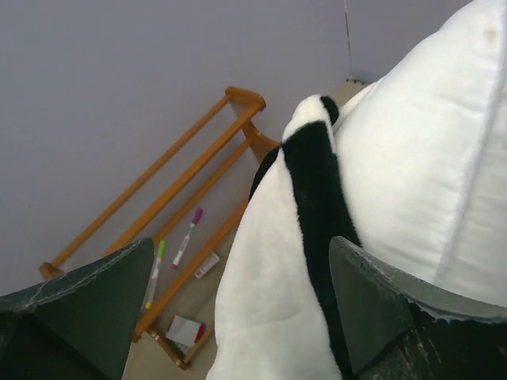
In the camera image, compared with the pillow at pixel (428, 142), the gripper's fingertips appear lower.
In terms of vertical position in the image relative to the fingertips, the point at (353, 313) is further down.
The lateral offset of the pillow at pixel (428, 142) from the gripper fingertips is 10.3 centimeters right.
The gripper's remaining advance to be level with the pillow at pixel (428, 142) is 5.2 centimeters.
